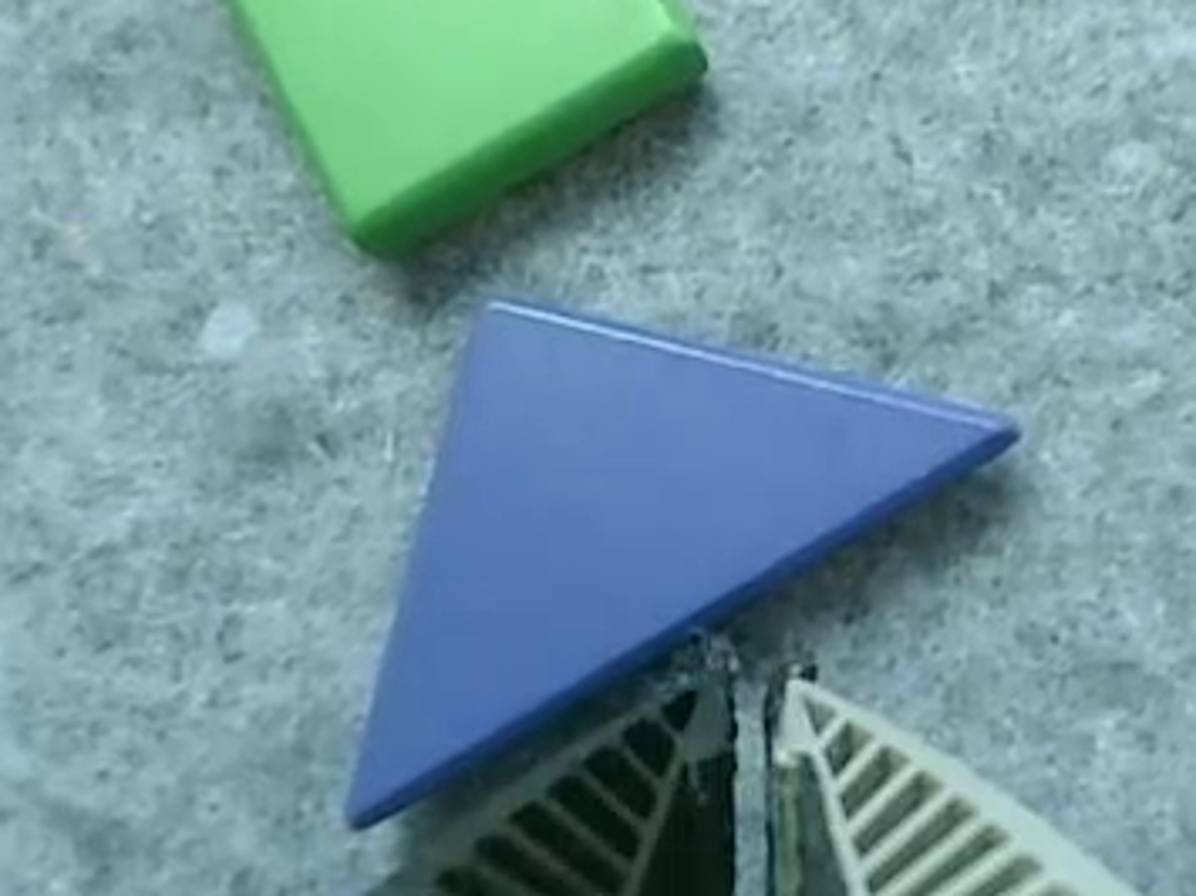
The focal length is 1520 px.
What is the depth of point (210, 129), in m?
0.144
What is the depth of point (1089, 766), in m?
0.131
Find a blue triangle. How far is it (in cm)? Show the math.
Location: (631, 506)
Endpoints: (493, 301), (689, 635)
Apparent span = √((689 − 493)² + (635 − 301)²) = 387 px
Real span ≈ 3.3 cm
Depth = focal length × real span / apparent span = 1520 × 3.3 / 387 = 13.0 cm
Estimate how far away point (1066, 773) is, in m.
0.131
